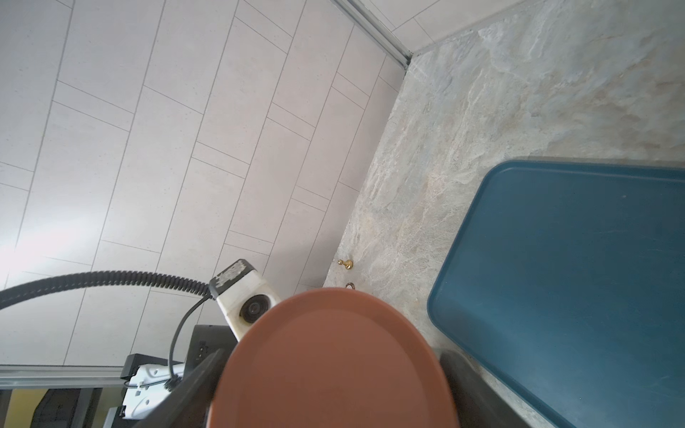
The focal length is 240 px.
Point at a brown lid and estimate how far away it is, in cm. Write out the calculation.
Position in the image: (334, 361)
Edge pixels: (229, 358), (436, 358)
Apparent size = 436 - 229 = 207 px
Real size ≈ 7.1 cm
Depth = focal length * real size / apparent size = 240 * 7.1 / 207 = 8.2 cm
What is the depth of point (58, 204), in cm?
50.5
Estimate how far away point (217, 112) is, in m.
0.575
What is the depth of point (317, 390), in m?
0.080
